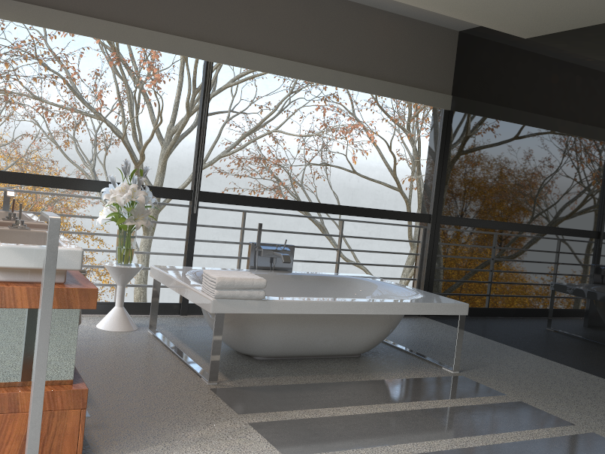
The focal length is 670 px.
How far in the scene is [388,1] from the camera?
609 centimetres

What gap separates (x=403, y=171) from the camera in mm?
8752

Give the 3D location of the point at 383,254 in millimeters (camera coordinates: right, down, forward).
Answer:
(1049, 354, 8593)

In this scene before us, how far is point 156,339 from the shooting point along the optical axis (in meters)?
4.84

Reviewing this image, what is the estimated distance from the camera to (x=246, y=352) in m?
4.51

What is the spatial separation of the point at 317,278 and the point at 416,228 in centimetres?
1701

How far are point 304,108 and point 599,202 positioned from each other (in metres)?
3.74

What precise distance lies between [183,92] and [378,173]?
2.71 meters

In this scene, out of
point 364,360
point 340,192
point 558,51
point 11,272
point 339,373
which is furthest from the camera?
point 340,192

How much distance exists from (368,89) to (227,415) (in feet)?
12.7

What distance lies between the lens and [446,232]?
6.81 m

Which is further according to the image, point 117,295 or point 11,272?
point 117,295

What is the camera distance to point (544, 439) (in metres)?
3.55

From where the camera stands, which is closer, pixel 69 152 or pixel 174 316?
pixel 174 316

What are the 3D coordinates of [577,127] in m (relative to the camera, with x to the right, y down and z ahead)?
(2.27, -0.82, 5.45)

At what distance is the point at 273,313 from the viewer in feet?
14.1

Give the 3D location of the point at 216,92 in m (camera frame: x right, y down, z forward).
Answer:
(-2.33, -3.66, 18.16)

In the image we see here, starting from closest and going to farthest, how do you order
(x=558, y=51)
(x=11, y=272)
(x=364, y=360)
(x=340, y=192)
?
1. (x=11, y=272)
2. (x=364, y=360)
3. (x=558, y=51)
4. (x=340, y=192)

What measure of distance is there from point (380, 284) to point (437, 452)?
2.34 metres

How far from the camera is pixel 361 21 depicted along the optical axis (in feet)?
20.7

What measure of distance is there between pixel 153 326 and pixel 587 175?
3.63 meters

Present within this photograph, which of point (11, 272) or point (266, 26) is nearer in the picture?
point (11, 272)

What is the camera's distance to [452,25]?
263 inches
